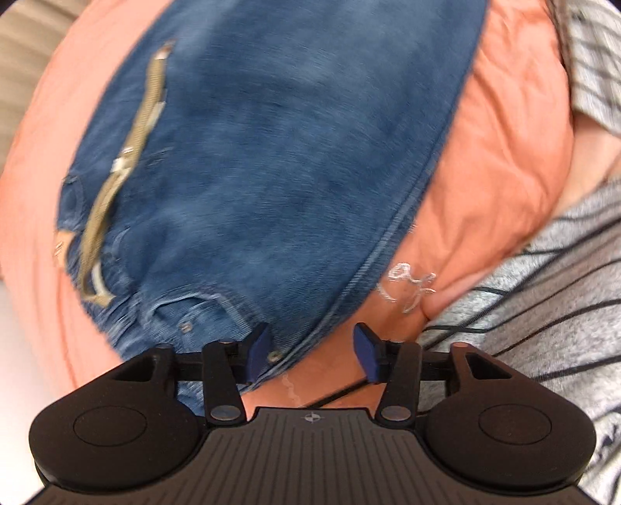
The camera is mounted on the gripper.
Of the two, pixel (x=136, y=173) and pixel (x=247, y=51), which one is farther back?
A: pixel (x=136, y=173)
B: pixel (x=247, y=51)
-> A
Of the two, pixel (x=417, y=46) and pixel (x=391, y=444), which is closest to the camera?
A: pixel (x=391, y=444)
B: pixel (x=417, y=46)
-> A
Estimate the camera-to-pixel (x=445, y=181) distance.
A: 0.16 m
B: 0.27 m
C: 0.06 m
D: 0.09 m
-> A
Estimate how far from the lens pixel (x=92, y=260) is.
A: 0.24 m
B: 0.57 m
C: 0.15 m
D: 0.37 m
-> A
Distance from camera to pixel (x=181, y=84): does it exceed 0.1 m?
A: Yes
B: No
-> A
